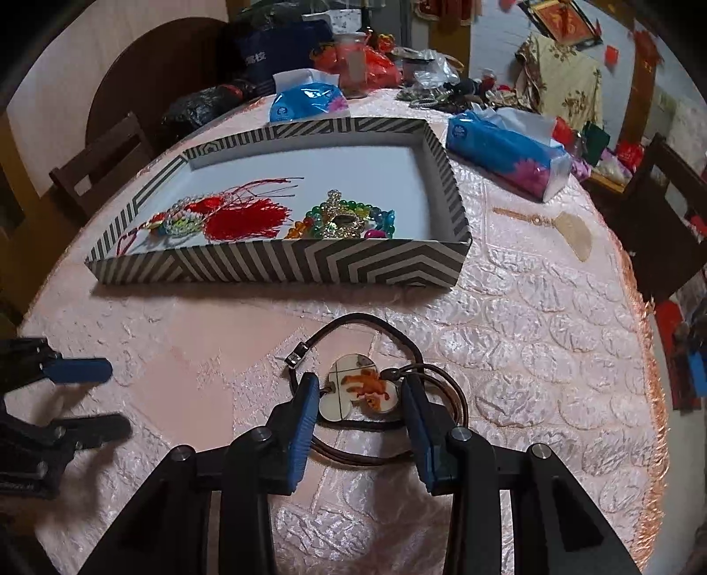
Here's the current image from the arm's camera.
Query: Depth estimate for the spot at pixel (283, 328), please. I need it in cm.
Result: 14.8 cm
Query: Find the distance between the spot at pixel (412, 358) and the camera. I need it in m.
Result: 0.133 m
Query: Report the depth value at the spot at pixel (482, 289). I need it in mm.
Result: 154 mm
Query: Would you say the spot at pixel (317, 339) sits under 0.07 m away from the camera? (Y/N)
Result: N
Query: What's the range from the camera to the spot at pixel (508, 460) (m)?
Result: 0.068 m
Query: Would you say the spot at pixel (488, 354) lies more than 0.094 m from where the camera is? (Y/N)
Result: Y
